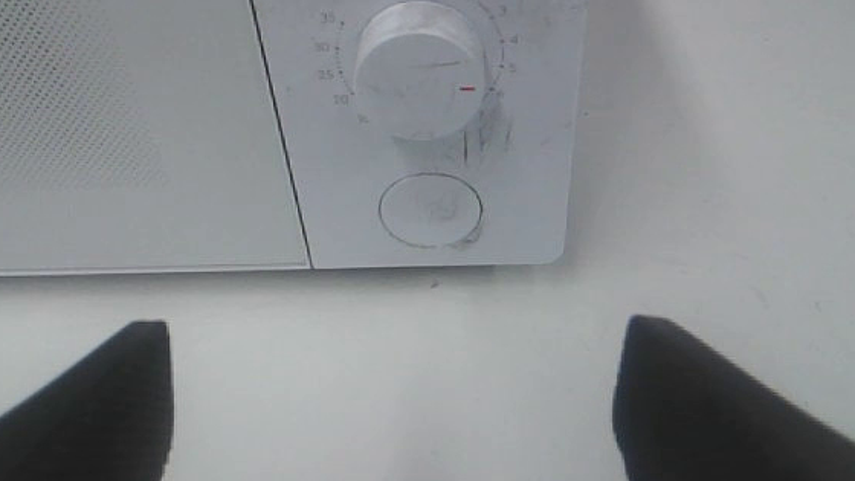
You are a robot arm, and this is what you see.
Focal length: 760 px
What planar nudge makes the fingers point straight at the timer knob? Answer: 0.3 inches to the right / 1.0 inches up.
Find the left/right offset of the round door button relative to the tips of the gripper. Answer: 0.6 inches to the right.
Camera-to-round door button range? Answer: 10.2 inches.
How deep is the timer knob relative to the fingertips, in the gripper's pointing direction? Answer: 3.9 inches.
